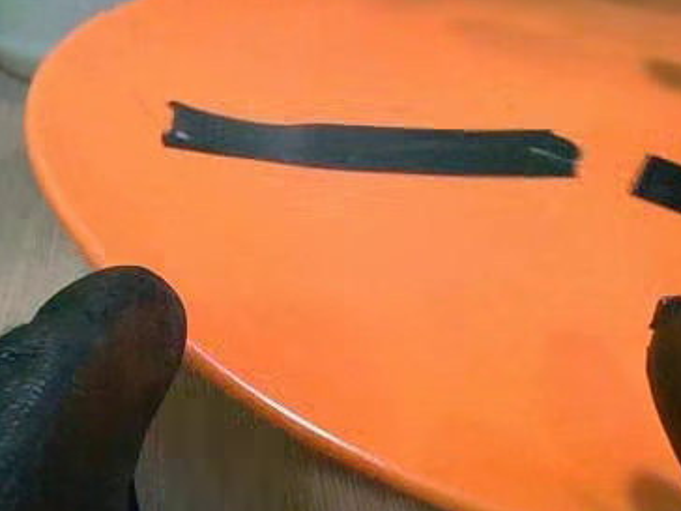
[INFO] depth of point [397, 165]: 17.4 centimetres
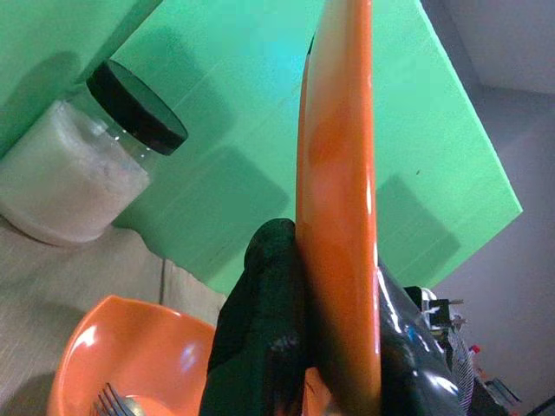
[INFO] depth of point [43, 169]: 29.2 centimetres
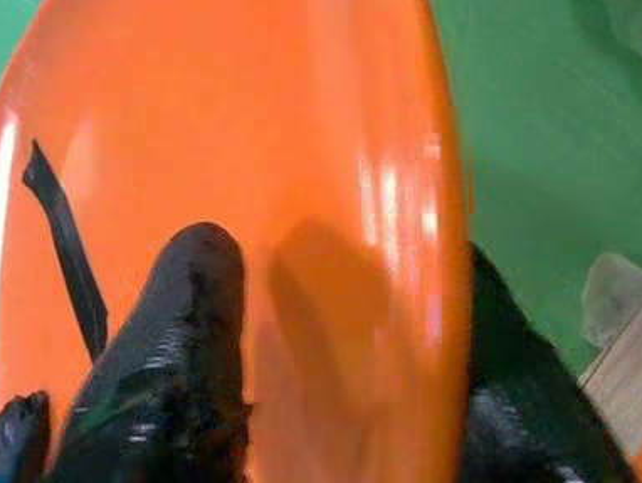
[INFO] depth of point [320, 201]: 10.6 centimetres
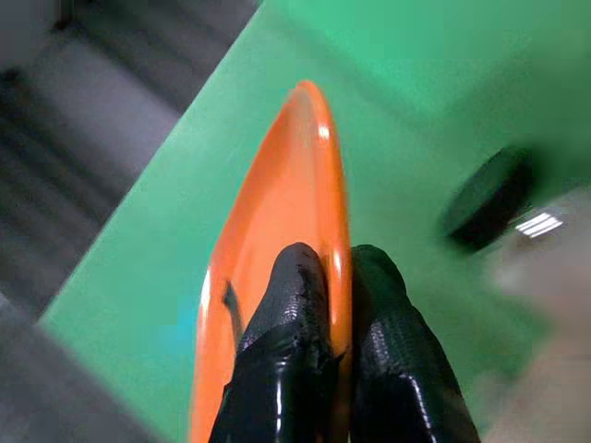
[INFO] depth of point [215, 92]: 46.2 centimetres
